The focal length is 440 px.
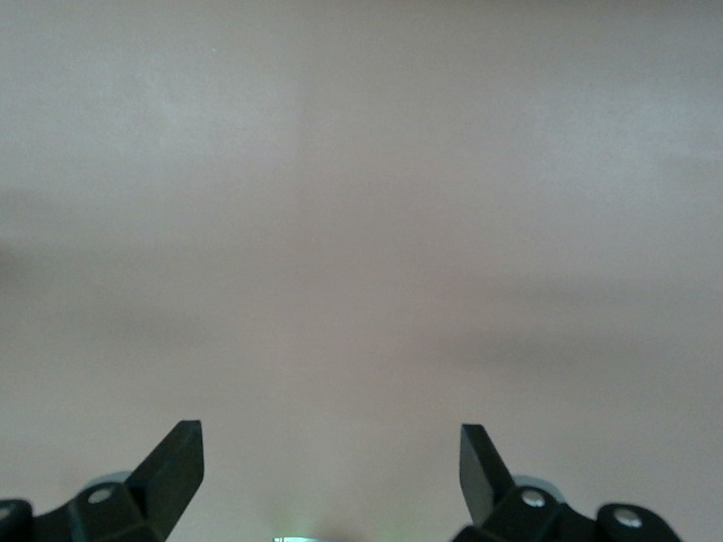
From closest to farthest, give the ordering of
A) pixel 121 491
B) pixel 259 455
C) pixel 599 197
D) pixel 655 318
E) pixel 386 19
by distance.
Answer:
1. pixel 121 491
2. pixel 386 19
3. pixel 599 197
4. pixel 655 318
5. pixel 259 455

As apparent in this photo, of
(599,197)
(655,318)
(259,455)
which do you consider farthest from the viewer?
(259,455)

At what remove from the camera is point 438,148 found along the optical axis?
1.813ft

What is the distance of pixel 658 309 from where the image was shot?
595 mm

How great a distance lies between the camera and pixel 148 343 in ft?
2.041

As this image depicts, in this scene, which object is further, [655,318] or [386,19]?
[655,318]

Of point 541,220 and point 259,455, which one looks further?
point 259,455

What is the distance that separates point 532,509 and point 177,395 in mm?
638

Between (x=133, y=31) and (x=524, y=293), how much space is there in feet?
1.961

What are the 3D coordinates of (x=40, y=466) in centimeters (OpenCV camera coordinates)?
(-50.5, 30.2, 67.4)

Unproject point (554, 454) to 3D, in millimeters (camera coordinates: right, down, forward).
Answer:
(284, 273, 650)

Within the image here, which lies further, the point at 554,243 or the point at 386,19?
the point at 554,243

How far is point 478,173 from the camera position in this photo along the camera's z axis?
0.559 m

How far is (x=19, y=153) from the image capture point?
22.20 inches

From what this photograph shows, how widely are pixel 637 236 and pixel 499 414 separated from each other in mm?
310

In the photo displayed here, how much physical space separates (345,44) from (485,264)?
32.9cm

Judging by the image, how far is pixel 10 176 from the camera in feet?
1.875

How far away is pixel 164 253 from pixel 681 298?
707 millimetres

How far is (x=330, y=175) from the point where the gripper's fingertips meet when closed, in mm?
441

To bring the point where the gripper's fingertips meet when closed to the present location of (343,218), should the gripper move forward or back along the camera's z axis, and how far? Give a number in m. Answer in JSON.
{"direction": "forward", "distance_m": 0.412}

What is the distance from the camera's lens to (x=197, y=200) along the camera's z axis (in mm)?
574

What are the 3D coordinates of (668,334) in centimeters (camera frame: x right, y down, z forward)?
(42.3, 8.6, 60.3)

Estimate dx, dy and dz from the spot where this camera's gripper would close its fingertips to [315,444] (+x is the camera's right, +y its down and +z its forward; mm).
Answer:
(-62, 198, 492)

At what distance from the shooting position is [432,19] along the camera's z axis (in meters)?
0.518

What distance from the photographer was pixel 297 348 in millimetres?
619

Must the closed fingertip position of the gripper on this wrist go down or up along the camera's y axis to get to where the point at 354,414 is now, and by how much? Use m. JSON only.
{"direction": "down", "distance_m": 0.149}

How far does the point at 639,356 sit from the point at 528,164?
0.318 m
